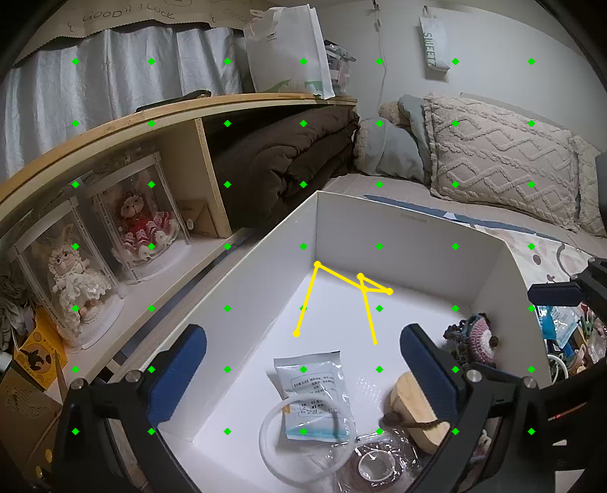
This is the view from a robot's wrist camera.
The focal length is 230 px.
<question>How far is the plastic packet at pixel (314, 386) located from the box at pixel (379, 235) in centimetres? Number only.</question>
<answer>19.8</answer>
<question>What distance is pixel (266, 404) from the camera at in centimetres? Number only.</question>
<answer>19.0</answer>
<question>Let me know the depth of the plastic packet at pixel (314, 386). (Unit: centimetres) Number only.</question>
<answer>18.9</answer>
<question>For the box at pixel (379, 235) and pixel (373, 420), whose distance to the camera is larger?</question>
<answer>box at pixel (379, 235)</answer>
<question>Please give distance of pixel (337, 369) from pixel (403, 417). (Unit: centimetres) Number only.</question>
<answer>8.3</answer>
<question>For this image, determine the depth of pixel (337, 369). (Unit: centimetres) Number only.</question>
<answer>21.2</answer>
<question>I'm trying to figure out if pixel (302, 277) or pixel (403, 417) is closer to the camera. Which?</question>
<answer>pixel (403, 417)</answer>
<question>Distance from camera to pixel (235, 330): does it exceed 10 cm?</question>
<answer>yes</answer>
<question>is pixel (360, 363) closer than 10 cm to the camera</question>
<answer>no</answer>
